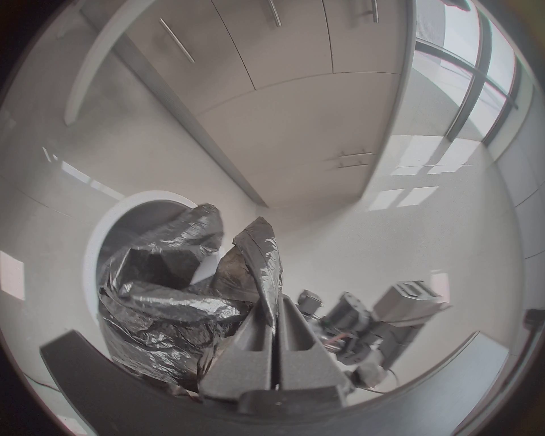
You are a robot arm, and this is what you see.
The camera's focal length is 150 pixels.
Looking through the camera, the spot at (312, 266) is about 884 mm away.
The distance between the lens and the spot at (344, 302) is 208 mm.
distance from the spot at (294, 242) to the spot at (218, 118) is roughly 812 mm
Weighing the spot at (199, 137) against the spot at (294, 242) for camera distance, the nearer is the spot at (199, 137).
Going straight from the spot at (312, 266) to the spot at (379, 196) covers 675 mm.
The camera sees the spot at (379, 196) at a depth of 880 mm.
